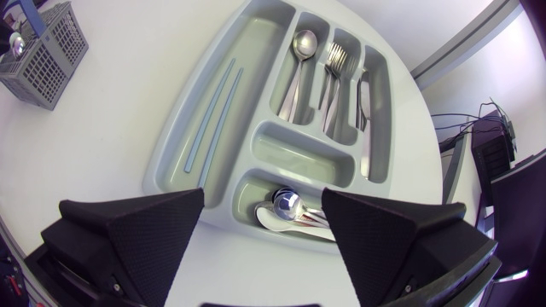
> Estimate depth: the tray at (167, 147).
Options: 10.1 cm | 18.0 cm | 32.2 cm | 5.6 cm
18.0 cm
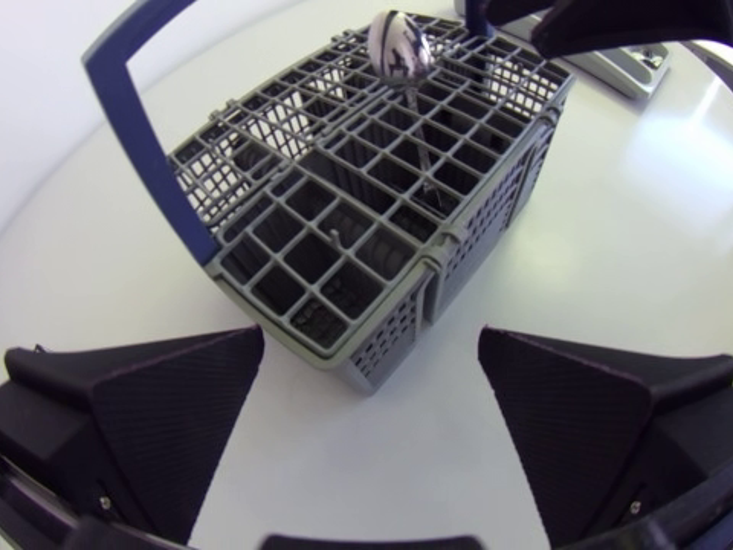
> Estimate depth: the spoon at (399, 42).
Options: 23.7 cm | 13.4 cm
13.4 cm
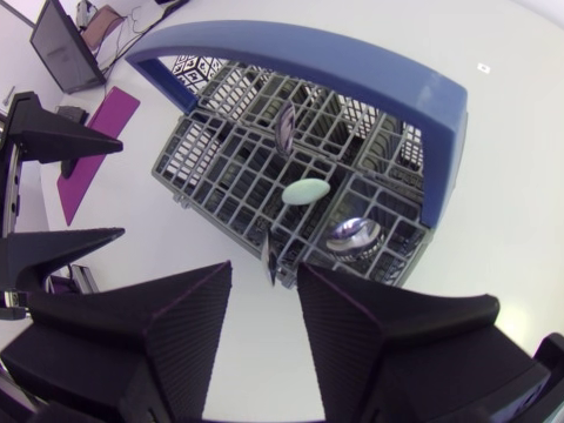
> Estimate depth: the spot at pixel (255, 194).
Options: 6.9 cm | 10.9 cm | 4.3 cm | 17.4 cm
17.4 cm
